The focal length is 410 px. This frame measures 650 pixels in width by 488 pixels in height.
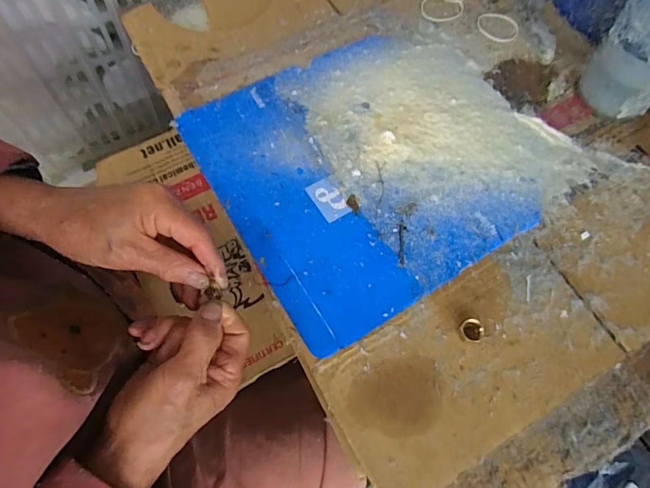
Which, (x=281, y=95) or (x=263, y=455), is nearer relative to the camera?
(x=263, y=455)

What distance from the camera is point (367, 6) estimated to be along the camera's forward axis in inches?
20.29

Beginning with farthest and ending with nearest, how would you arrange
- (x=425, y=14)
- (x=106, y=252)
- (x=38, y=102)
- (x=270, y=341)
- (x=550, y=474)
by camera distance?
1. (x=38, y=102)
2. (x=425, y=14)
3. (x=270, y=341)
4. (x=550, y=474)
5. (x=106, y=252)

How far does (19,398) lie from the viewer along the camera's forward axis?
0.770ft

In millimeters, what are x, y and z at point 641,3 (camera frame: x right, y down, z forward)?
(296, -224, 373)

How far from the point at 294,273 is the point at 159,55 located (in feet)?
1.028

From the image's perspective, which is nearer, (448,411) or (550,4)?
(448,411)

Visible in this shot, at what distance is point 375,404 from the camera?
329mm

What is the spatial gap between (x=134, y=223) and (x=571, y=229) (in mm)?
388

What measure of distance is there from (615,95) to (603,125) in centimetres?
3.3

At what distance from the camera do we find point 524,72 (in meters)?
0.481

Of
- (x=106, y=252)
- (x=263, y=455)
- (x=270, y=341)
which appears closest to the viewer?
(x=106, y=252)

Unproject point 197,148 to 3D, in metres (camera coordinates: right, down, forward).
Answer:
(-0.132, -0.100, 0.426)

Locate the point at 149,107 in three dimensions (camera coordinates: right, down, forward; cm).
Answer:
(-30.1, -23.3, 70.4)

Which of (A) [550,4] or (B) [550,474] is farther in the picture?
(A) [550,4]

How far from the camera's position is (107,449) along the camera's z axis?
284mm

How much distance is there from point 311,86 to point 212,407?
0.343 m

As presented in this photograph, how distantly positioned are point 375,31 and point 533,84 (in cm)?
19.9

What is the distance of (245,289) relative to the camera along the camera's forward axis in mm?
479

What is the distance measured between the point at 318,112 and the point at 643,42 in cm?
31.8

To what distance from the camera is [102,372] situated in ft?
0.981

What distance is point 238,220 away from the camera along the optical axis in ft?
1.285

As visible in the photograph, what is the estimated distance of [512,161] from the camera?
414 mm
